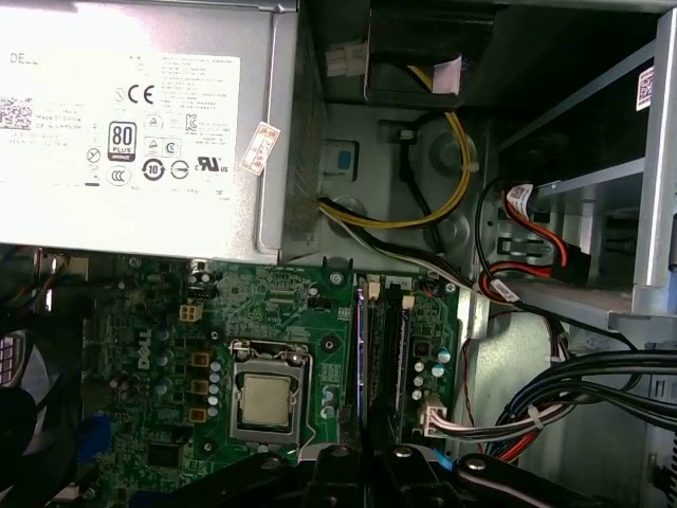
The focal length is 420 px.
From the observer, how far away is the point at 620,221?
0.872ft

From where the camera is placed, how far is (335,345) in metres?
0.270

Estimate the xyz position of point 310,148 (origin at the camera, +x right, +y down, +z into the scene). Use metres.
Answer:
(-0.012, -0.050, 0.190)

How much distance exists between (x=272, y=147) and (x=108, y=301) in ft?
0.682

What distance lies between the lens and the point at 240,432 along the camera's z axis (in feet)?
0.885

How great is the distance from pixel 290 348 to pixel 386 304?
0.068m

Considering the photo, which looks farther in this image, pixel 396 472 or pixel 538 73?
pixel 538 73

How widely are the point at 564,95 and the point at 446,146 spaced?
0.079 m

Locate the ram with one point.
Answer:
(360, 350)

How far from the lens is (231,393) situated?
0.272 meters

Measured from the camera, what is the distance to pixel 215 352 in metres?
0.273

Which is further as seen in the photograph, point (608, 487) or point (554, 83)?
point (608, 487)

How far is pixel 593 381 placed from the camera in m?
0.205

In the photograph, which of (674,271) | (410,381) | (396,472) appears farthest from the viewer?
(410,381)

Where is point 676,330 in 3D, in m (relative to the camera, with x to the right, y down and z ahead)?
(0.187, 0.039, 0.228)

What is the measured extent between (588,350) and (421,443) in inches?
4.47

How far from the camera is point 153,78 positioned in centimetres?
12.6

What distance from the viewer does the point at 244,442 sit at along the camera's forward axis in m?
0.273
